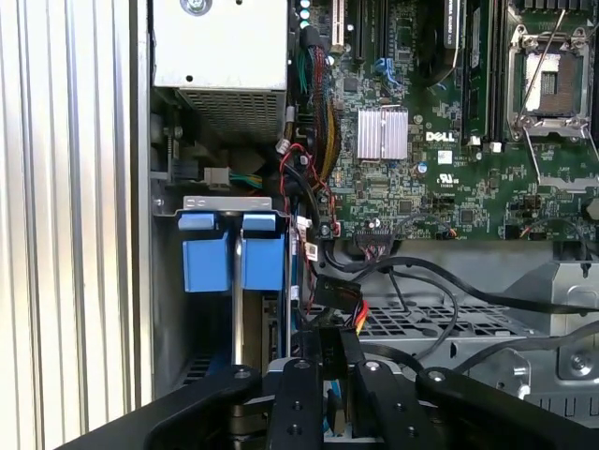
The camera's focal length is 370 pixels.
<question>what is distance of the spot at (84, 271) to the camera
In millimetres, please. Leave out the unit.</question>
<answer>332</answer>
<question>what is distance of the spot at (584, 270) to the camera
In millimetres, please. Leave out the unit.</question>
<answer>261</answer>
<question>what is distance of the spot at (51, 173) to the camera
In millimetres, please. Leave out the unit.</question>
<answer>325</answer>
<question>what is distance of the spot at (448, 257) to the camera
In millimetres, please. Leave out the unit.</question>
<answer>350</answer>
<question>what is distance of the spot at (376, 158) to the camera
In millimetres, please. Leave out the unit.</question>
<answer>324</answer>
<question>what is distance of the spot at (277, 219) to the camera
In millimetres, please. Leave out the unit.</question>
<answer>191</answer>
